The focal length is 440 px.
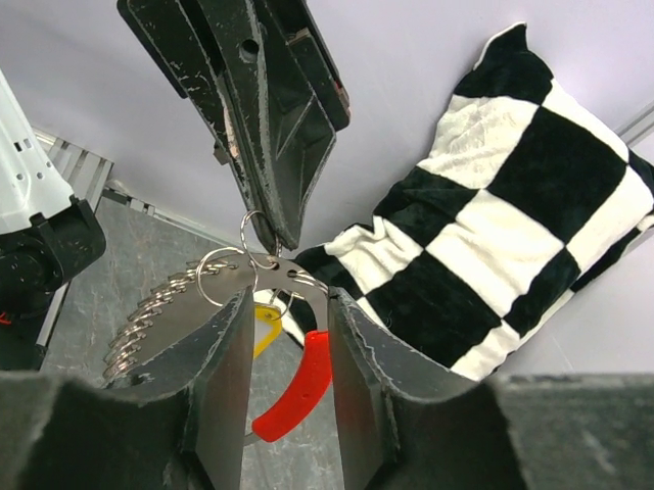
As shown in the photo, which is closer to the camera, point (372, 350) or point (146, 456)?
point (146, 456)

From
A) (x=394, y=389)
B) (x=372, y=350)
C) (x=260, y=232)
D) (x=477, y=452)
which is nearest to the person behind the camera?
(x=477, y=452)

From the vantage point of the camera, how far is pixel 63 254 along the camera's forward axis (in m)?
0.392

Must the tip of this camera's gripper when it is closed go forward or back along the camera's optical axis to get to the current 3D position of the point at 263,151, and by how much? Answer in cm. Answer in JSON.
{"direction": "forward", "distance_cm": 2.5}

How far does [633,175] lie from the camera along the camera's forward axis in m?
0.680

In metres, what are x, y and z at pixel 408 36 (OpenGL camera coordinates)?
(0.117, 0.305, -0.653)

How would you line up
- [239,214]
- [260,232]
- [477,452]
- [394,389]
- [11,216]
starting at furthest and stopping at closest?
[239,214], [11,216], [260,232], [394,389], [477,452]

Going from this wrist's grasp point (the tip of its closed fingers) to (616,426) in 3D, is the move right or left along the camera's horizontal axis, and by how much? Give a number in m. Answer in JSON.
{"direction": "right", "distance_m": 0.033}

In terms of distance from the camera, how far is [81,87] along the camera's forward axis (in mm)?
622

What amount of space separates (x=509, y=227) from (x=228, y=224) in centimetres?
48.0

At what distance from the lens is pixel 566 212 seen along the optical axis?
2.176 feet

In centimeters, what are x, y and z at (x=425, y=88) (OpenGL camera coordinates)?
(15.5, 24.8, -71.2)

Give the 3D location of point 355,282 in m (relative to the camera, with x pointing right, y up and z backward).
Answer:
(0.043, -0.059, -0.707)

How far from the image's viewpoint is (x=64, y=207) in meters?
0.403

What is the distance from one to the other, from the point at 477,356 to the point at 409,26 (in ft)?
1.630

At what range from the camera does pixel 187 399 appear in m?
0.060

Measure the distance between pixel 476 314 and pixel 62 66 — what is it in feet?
2.275

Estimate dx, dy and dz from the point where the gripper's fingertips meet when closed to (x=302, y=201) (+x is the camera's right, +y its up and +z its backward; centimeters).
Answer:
(0.2, 3.6, -4.4)

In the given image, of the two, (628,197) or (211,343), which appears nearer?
(211,343)

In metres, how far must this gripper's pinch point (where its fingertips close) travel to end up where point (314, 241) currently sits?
0.748

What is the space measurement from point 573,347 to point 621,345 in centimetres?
7.0

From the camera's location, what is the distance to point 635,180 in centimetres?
68.1

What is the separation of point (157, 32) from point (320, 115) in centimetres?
8.1

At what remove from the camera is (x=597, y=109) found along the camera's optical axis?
78.4 centimetres

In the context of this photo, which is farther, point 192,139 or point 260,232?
point 192,139

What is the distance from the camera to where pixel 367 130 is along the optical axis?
746 mm
